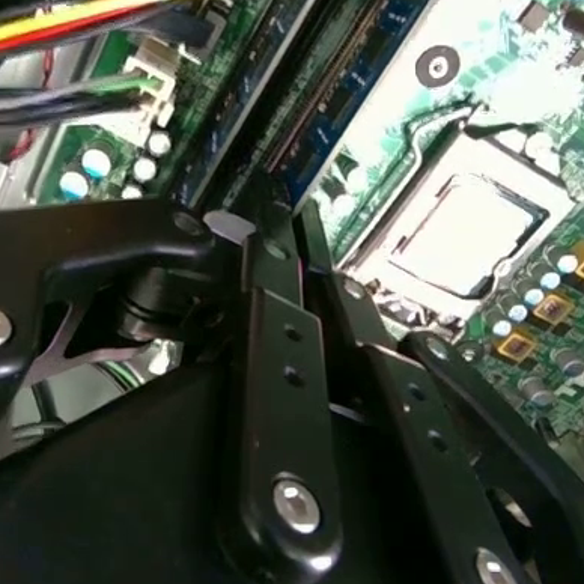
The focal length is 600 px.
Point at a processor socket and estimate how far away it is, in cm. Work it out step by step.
Position in the image: (480, 205)
Opposite edges: (408, 298), (521, 159)
Size in pixels = √((521 - 408)² + (298 - 159)²) = 179 px
True size ≈ 5.3 cm
Distance = focal length × true size / size in pixels = 600 × 5.3 / 179 = 17.8 cm
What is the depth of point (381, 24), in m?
0.146
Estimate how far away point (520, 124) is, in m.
0.165
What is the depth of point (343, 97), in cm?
15.2
